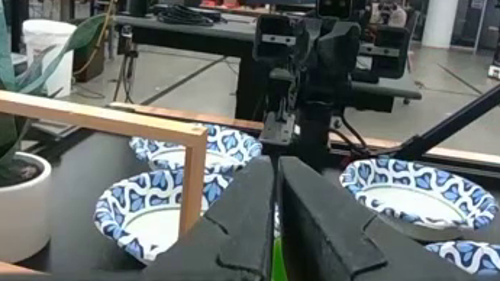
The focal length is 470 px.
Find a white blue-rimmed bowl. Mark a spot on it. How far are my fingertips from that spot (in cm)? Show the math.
Where the fingertips would meet: at (276, 176), depth ≈ 11.0 cm
White blue-rimmed bowl: at (436, 204), depth ≈ 61.7 cm
Forward = object depth − fingertip depth = 61.7 − 11.0 = 50.7 cm
Right of the fingertips ≈ 25.9 cm
Down from the fingertips ≈ 12.7 cm
Total distance = √(forward² + right² + down²) = √(50.7² + 25.9² + 12.7²) = 58.3 cm
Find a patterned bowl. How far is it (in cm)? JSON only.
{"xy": [234, 147], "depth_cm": 72.4}
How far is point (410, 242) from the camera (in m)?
0.066
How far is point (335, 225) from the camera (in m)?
0.071
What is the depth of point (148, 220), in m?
0.504
